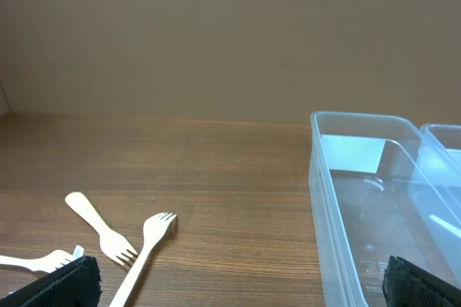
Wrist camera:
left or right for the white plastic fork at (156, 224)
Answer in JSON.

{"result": "left"}

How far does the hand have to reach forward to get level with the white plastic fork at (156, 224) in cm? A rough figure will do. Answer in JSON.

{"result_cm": 20}

